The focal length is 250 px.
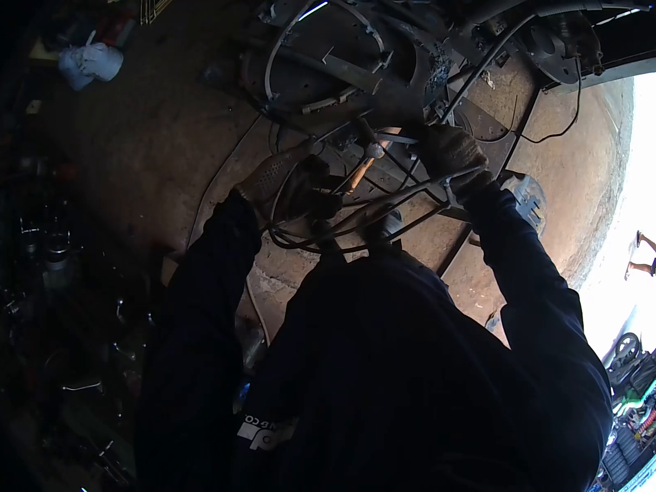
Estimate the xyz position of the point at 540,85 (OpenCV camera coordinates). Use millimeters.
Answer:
(1318, -1067, 921)

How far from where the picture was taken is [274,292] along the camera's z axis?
4.618ft

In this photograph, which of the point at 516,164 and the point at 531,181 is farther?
the point at 516,164

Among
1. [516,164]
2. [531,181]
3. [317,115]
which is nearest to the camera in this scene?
[317,115]

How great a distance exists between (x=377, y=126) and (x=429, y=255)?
1009 mm

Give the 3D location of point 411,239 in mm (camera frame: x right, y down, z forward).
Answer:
(419, -36, 1231)

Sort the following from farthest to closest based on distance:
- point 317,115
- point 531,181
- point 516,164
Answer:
point 516,164, point 531,181, point 317,115

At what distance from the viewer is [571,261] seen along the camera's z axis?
1369mm

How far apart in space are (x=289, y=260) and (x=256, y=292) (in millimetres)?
282

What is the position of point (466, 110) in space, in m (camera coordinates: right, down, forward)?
(0.409, -0.420, 0.603)

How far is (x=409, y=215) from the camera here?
3.952 ft

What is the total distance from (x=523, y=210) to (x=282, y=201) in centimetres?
90.5

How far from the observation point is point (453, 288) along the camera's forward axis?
4.220 ft

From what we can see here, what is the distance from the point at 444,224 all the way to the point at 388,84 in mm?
1001

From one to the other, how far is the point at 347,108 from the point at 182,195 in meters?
1.345

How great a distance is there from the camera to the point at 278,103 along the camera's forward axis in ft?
1.221

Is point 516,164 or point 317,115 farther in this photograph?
point 516,164

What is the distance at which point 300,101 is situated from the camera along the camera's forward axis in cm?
36.9

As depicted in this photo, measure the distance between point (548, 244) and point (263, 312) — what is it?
1932 mm

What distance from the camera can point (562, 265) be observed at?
4.424 feet

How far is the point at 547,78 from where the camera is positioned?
2.935ft

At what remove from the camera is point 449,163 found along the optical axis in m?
0.312
